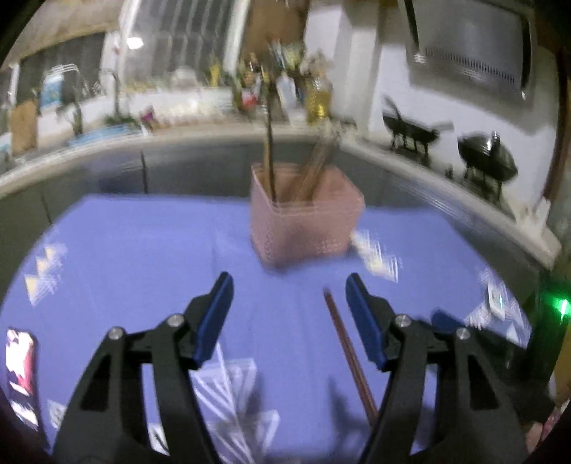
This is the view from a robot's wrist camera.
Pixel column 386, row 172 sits 76.3 centimeters from the camera.
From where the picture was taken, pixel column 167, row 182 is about 62.7 centimeters away.
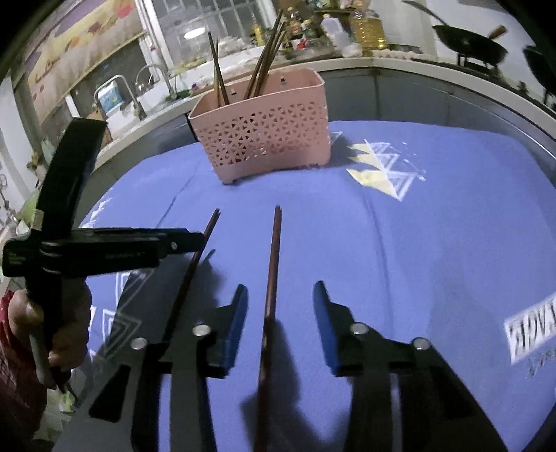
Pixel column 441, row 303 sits 11.7 centimeters from the camera.
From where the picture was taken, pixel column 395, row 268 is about 14.5 centimeters away.
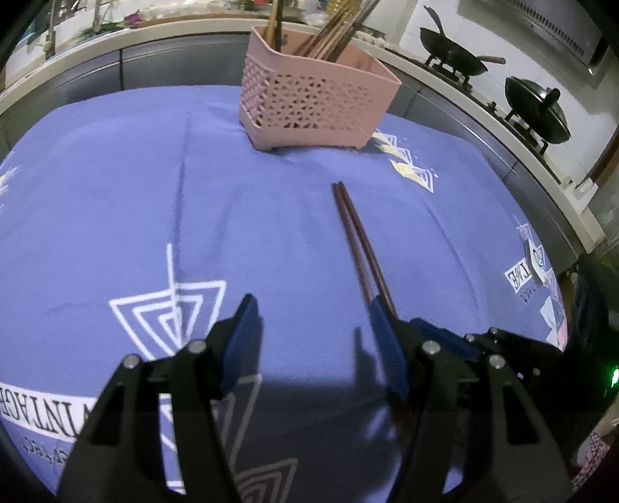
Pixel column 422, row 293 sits 18.9 centimeters from the camera.
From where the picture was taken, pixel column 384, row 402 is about 13.2 centimeters away.
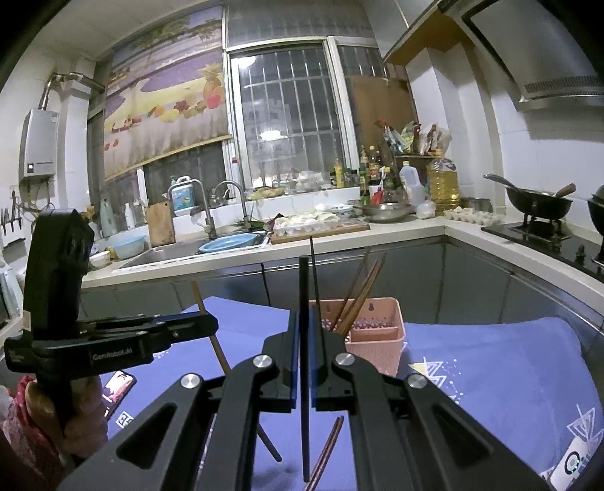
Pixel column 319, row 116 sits 136.6 centimeters from the camera.
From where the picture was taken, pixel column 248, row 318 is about 58.9 centimeters away.
